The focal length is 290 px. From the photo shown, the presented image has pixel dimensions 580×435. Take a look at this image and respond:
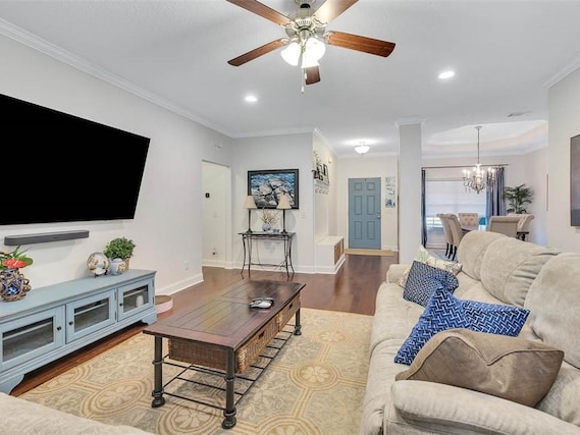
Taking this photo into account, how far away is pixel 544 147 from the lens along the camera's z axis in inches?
258

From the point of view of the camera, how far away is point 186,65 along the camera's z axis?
118 inches

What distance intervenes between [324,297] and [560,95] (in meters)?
3.57

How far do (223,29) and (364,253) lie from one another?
639cm

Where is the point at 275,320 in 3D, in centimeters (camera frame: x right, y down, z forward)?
(-11, 79, 227)

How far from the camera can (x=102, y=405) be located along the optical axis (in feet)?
6.09

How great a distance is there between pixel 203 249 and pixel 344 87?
14.3ft

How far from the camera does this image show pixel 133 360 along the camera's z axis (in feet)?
7.88

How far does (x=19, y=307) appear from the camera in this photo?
210 centimetres

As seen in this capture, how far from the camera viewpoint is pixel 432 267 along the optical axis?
2.51 m

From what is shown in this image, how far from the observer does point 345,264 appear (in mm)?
6329

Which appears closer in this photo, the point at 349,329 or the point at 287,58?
the point at 287,58

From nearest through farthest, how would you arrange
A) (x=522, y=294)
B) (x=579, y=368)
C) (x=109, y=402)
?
(x=579, y=368)
(x=522, y=294)
(x=109, y=402)

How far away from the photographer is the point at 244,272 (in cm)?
557

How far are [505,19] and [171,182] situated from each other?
3977mm

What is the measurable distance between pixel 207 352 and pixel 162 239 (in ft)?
8.44

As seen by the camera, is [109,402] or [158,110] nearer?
[109,402]

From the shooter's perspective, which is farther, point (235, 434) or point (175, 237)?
point (175, 237)

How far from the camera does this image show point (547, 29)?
236cm

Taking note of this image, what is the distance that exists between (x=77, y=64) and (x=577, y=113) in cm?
493

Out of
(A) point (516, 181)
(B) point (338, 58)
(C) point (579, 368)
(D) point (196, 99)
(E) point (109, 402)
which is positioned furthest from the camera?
(A) point (516, 181)

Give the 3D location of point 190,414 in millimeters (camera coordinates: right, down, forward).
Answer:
(-594, 1174, 1772)

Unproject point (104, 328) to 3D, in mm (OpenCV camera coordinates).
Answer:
(-1641, 985, 2650)
